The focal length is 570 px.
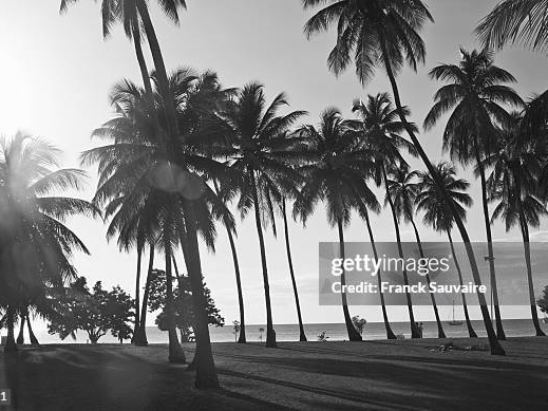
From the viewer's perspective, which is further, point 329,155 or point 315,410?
point 329,155

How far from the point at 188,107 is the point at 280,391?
44.8 feet

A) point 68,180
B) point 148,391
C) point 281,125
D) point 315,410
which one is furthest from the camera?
point 281,125

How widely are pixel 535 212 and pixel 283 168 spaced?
24.5m

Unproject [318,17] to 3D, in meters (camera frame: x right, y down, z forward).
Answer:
(2.08, -8.83, 27.05)

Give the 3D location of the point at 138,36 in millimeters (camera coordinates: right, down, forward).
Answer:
(-4704, -5879, 19897)

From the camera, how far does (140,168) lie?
24391 millimetres

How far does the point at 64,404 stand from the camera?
15.2 m

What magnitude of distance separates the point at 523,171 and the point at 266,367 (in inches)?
1040

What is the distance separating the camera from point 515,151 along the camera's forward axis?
18.6 meters

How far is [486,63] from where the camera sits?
32722 mm

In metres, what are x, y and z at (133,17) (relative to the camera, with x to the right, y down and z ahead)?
(-4.67, -6.25, 19.02)

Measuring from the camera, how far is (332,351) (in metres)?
29.2

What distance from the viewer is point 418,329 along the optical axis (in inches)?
1886

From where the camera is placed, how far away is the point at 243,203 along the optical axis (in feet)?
129

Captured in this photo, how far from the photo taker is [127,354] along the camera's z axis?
2815 centimetres

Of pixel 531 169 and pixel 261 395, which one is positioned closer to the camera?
pixel 261 395

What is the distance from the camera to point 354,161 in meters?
39.8

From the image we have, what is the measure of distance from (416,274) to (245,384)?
112 ft

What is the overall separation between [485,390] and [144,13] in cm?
1460

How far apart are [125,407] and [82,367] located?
380 inches

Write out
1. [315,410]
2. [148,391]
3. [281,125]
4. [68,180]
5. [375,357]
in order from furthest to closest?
[281,125], [68,180], [375,357], [148,391], [315,410]

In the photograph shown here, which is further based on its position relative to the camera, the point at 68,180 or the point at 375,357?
the point at 68,180
